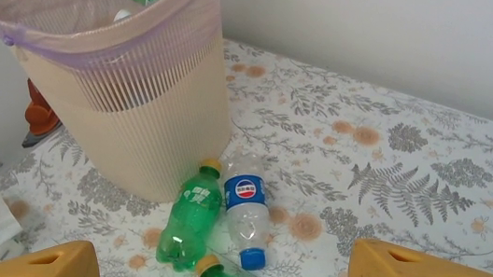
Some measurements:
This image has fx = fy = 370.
### Please find the distance between the green bottles at (190, 219) and the gripper's fingertips. Give it in millimetres. Return JSON.
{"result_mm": 384}

### Lateral shift needed to align the end effector with the small blue-capped bottle at (247, 224), in millimetres? Return JSON. Count right as positive.
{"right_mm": 32}

### The small blue-capped bottle at (247, 224): how far in front of the fingers, along the direction the hand points, in millimetres? Return JSON.
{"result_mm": 287}

